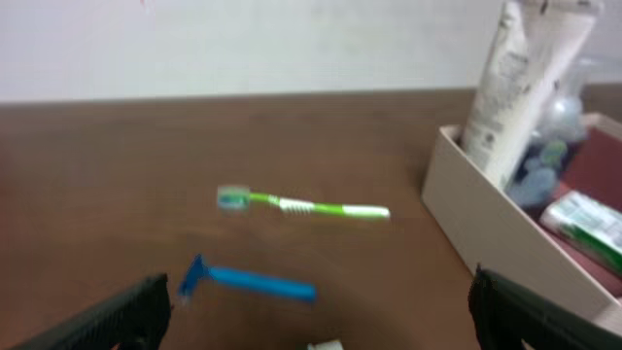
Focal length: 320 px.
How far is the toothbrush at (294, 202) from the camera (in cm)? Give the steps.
Actual span: about 19.2 cm
Endpoints: (217, 197), (387, 208)
Span in pixels = sqrt((387 - 217)^2 + (208 - 197)^2) = 170 px
Depth = focal length * actual span / span in pixels = 320 * 19.2 / 170 = 36.1 cm
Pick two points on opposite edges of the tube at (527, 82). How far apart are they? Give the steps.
Actual span: about 5.4 cm
Endpoints: (488, 61), (550, 95)
Span in pixels = sqrt((550 - 488)^2 + (95 - 61)^2) = 71 px
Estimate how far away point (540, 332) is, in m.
0.061
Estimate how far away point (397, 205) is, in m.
0.357
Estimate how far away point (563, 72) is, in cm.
21.6
